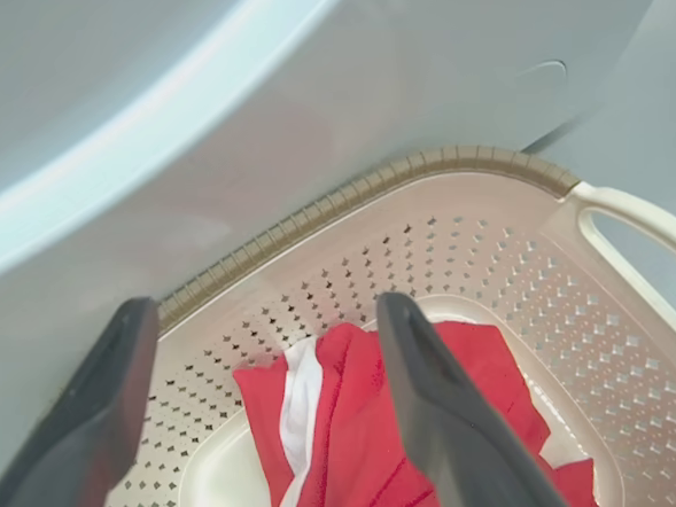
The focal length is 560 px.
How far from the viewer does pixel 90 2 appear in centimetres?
13.9

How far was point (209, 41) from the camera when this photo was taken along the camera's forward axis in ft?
0.527

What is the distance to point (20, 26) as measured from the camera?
134mm

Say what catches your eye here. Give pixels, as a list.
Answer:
- red cloth (373, 486)

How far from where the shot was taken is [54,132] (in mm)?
156

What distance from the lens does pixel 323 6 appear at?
0.514 ft
